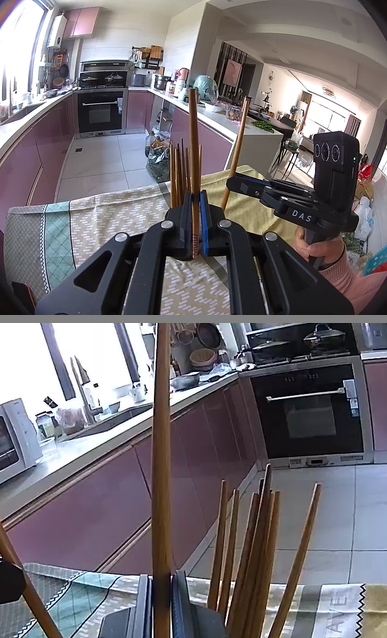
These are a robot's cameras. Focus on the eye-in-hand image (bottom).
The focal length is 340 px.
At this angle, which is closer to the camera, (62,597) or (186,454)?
(62,597)

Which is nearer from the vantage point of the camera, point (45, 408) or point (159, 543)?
point (159, 543)

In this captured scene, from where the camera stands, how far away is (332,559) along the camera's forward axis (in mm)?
1480

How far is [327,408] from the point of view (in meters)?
2.22

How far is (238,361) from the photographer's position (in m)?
2.60

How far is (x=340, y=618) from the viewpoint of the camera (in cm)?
31.6

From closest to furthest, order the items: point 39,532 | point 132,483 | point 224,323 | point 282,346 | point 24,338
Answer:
point 39,532 < point 132,483 < point 24,338 < point 282,346 < point 224,323

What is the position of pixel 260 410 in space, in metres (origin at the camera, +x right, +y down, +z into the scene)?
(0.498, -0.518, 2.434)

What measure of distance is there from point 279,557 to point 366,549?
0.44 metres

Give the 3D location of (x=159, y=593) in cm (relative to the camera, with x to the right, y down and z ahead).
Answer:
(-1.1, 3.9, 11.3)

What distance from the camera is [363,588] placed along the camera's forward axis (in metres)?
0.34

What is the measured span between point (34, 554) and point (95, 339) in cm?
178.7

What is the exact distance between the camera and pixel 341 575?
136.9cm

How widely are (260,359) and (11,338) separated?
1731 mm

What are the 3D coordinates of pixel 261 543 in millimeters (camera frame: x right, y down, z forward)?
(46, 41, 219)

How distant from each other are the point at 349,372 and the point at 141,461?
62.48 inches

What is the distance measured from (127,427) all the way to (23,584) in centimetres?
123.7

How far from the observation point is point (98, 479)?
1.11 m

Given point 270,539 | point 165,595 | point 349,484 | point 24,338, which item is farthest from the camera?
point 349,484

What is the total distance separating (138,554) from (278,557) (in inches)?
29.20

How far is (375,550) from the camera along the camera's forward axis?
1429 mm

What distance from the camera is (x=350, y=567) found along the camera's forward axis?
1387 mm

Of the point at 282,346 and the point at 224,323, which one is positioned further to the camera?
the point at 224,323
